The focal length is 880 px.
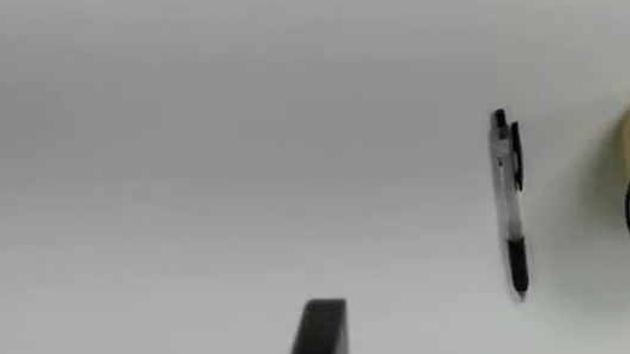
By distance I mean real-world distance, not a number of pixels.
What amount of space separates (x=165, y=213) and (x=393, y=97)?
0.18 meters

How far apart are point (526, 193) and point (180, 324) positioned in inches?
10.90

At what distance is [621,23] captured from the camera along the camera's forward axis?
19.90 inches

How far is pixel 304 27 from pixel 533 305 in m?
0.25

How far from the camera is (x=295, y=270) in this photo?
62.8 cm

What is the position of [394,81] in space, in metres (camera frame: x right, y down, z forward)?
(0.050, -0.059, 0.549)

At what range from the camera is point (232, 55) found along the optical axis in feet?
1.84

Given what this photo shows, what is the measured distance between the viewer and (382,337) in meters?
0.64

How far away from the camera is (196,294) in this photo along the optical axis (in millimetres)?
653

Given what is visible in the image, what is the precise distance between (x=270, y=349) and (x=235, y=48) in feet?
0.77

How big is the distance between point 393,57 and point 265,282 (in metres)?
0.20

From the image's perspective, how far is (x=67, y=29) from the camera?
57.4 centimetres

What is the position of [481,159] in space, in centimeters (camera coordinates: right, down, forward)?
(10.8, -1.2, 56.2)

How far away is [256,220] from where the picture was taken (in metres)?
0.61

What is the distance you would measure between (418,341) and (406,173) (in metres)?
0.14

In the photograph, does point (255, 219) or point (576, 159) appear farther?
point (255, 219)

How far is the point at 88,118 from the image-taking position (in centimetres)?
60.1

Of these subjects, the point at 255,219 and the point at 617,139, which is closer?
the point at 617,139

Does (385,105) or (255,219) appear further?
(255,219)

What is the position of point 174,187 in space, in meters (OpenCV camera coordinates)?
(-0.093, 0.008, 0.614)

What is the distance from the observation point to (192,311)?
66.0 cm
